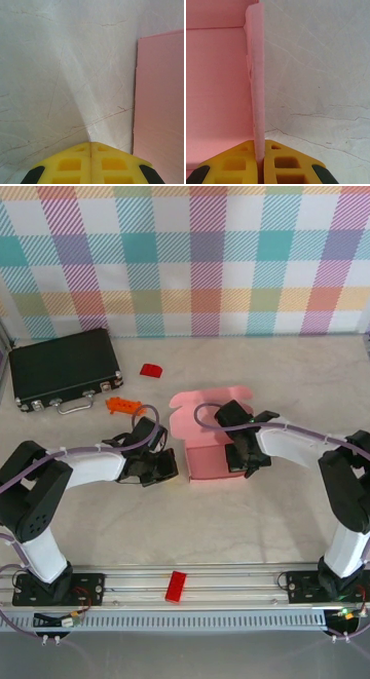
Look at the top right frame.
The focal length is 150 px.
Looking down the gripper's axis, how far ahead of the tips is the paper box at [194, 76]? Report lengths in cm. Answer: 1.6 centimeters
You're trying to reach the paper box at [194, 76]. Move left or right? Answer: left
